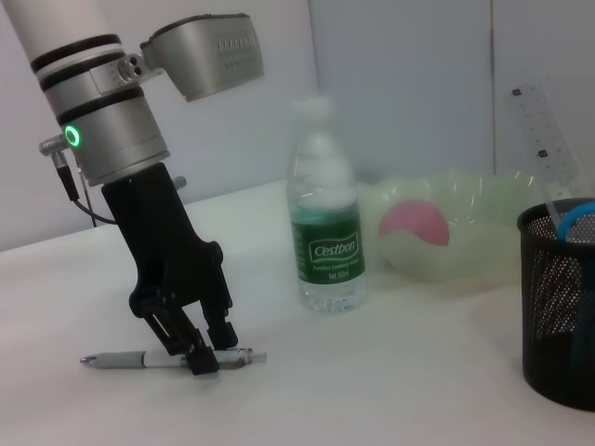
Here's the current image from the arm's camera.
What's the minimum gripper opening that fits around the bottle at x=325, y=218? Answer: around 5.8 centimeters
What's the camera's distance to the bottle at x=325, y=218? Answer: around 44.8 centimeters
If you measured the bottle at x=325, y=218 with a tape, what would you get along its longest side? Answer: around 17.8 centimeters
